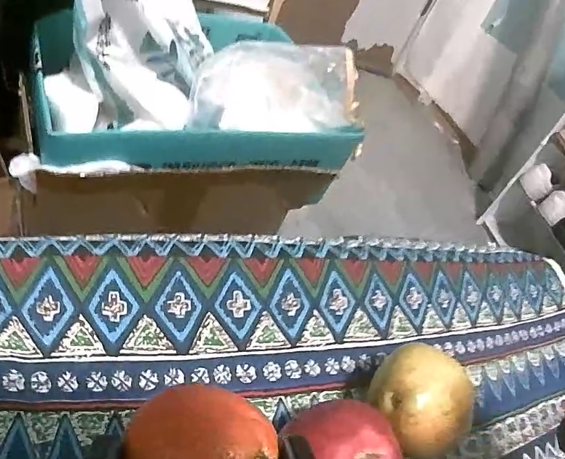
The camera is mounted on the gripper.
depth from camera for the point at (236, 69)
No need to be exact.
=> Roughly 0.47 m
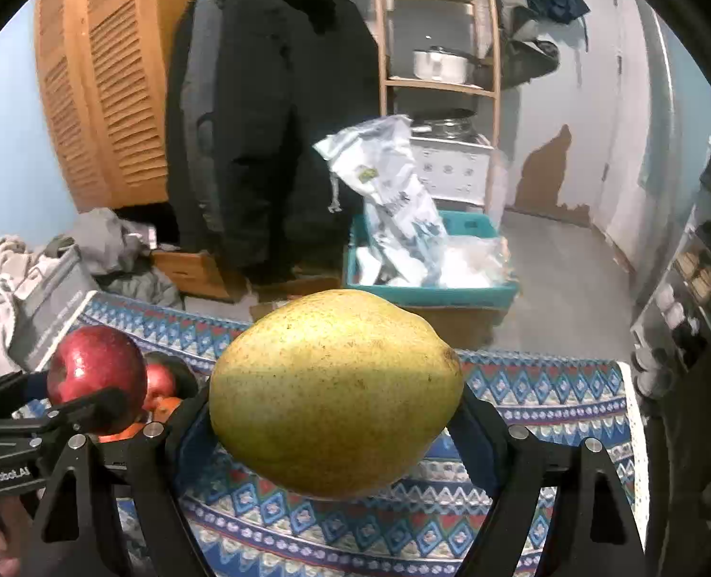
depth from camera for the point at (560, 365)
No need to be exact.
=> Roughly 0.36 m
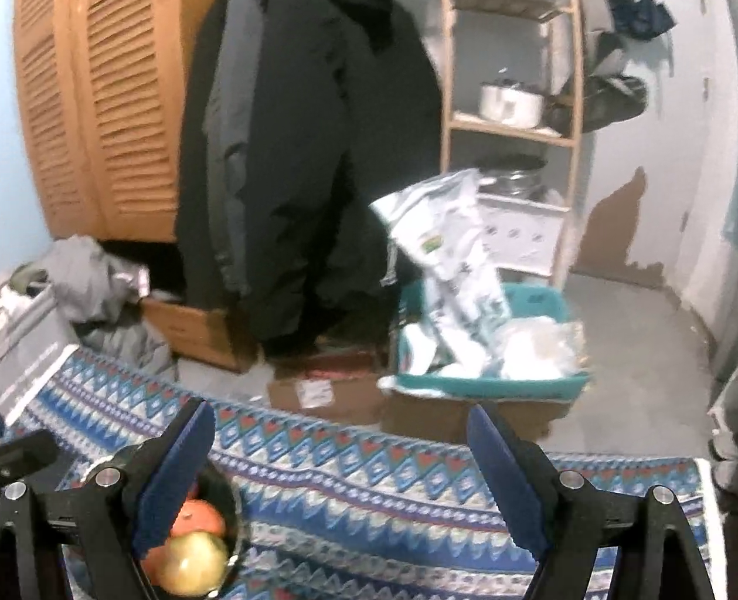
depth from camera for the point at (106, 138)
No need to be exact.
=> Roughly 0.66 m
